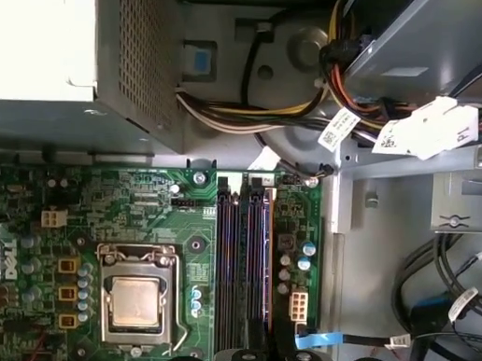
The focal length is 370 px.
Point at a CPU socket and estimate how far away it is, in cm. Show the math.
Location: (138, 272)
Edge pixels: (138, 245), (143, 344)
Span in pixels = sqrt((143 - 138)^2 + (344 - 245)^2) = 99 px
Physical span: about 6.6 cm
Depth = focal length * physical span / span in pixels = 370 * 6.6 / 99 = 24.7 cm
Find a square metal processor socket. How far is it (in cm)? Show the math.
Location: (134, 294)
Edge pixels: (135, 277), (135, 327)
Span in pixels = 327 - 277 = 50 px
Physical span: about 3.4 cm
Depth = focal length * physical span / span in pixels = 370 * 3.4 / 50 = 25.2 cm
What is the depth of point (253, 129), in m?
0.236
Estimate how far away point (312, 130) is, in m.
0.234
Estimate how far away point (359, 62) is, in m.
0.175
